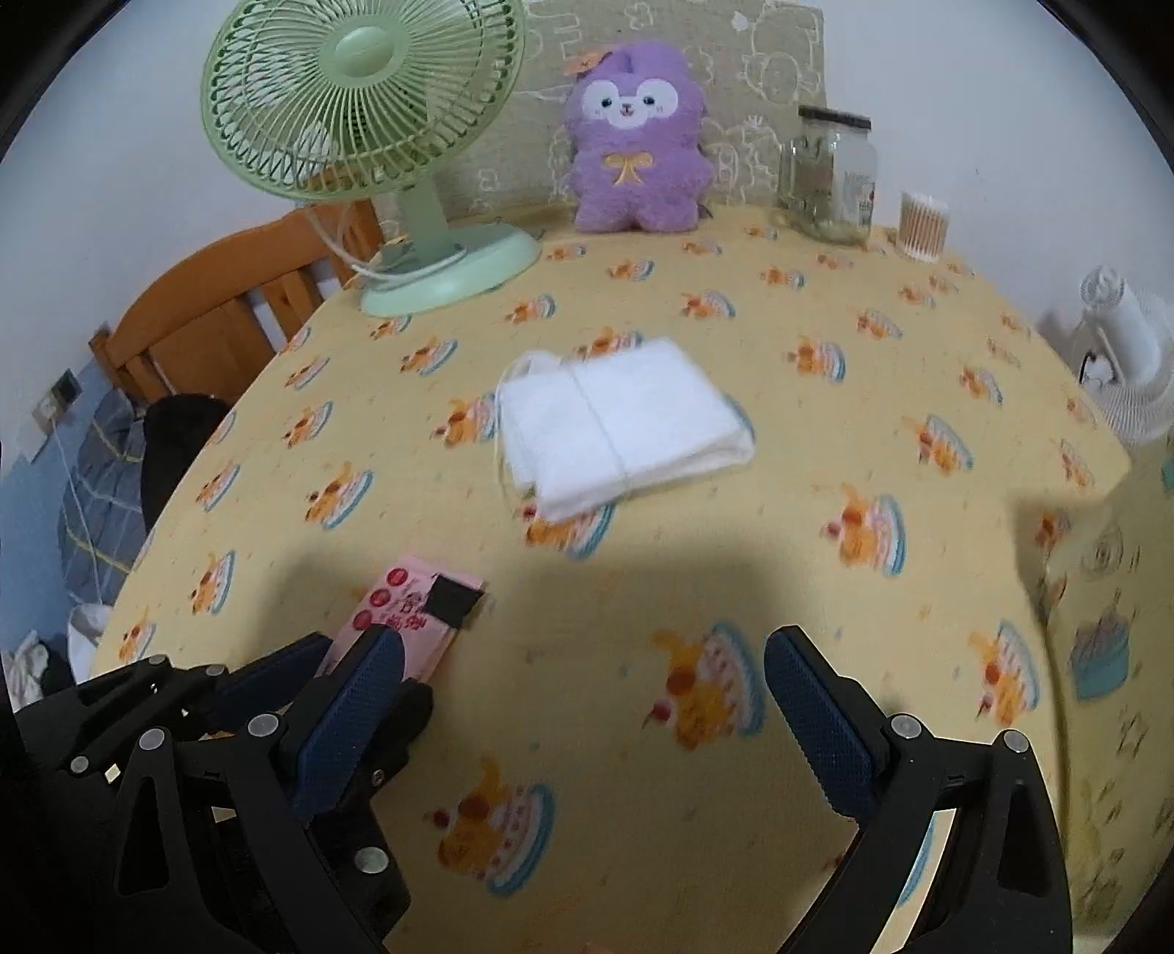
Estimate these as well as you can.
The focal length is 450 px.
Query: Find the real distance, not the image one, between the white towel @ (593, 432) and the small cup @ (923, 227). I need it in inches.
Result: about 17.3 in
Query: Please tell me whether the small cup @ (923, 227) or the white towel @ (593, 432) is farther from the camera.
Result: the small cup
Query: Length of the white towel @ (593, 432) (longest side) in inches?
Result: about 3.5 in
